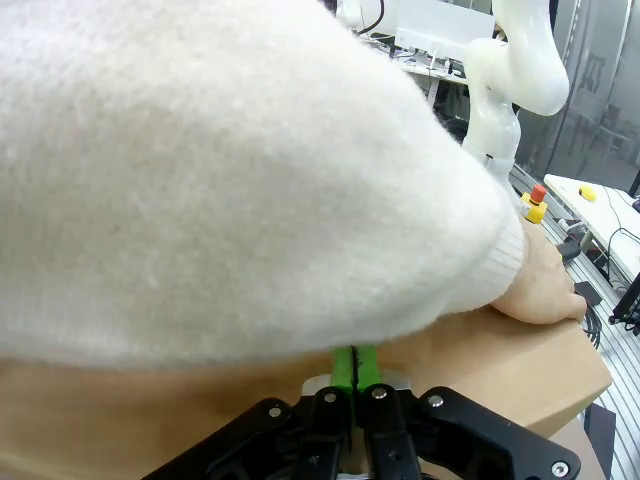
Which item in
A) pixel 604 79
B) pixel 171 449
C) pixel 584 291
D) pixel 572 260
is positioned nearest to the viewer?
pixel 171 449

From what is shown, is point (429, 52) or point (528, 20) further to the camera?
point (429, 52)

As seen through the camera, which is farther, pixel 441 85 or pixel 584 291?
pixel 441 85

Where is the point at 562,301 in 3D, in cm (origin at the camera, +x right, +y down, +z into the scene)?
(15.5, 3.6, 19.1)

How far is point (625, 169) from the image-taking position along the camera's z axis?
6.753ft

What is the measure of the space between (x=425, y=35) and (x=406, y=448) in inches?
91.13

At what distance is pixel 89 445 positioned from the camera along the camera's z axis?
10.4 centimetres

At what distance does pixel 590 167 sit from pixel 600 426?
2.96 meters

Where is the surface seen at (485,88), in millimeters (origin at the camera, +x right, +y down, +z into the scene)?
(321, -298, 600)

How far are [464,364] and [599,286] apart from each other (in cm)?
72.5

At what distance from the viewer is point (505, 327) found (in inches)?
7.49

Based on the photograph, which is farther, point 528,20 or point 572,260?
point 572,260

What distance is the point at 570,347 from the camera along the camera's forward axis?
0.591 feet

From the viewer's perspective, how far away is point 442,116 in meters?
2.25

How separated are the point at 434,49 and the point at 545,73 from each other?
1719 millimetres

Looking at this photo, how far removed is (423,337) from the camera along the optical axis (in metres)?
0.18

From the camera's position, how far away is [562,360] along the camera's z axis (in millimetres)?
172

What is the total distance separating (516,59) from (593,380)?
53.6cm

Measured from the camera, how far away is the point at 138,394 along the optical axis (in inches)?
5.05

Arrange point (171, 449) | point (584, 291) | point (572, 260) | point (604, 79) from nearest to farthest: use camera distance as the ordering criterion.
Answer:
1. point (171, 449)
2. point (584, 291)
3. point (572, 260)
4. point (604, 79)

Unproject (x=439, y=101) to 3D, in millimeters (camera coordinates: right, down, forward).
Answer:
(833, -976, 2256)

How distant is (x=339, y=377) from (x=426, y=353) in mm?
70

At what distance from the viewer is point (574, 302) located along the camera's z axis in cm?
19.6
